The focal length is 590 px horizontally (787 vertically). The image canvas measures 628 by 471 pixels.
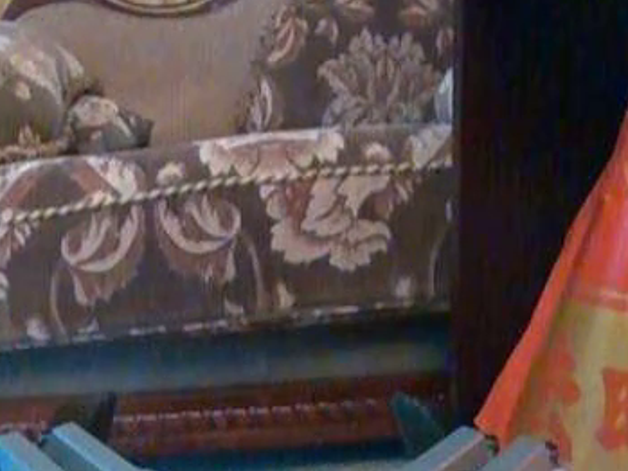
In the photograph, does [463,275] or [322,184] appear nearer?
[463,275]

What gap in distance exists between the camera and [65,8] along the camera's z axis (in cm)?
169.0

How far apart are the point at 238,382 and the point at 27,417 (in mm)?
374

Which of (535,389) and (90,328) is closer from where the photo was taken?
(535,389)

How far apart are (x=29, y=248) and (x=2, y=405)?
0.256 m

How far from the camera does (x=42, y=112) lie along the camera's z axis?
106.7 centimetres

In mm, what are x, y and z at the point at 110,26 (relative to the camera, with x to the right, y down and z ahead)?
(-616, -477, 1692)

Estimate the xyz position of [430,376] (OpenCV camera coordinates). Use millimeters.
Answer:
(195, 182, 1057)

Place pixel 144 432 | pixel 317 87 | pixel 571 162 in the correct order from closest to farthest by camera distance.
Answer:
pixel 571 162 < pixel 144 432 < pixel 317 87

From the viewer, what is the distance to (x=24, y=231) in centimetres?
86.0

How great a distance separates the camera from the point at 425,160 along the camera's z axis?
94.7 cm

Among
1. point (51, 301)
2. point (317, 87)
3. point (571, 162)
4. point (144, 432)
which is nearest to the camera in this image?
point (571, 162)

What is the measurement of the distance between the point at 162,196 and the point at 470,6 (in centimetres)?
49.8

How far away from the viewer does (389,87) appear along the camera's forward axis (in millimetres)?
1496

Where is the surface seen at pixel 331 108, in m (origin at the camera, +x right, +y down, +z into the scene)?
(0.039, -0.235, 1.468)

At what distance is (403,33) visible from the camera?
4.992 feet

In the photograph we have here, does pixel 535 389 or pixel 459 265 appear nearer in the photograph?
pixel 535 389

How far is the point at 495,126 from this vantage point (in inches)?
24.02

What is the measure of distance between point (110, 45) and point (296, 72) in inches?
23.66

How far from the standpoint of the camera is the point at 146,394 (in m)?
1.002

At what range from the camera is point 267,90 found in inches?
58.63

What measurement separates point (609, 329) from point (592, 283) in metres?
0.016

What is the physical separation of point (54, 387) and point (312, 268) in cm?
47.9
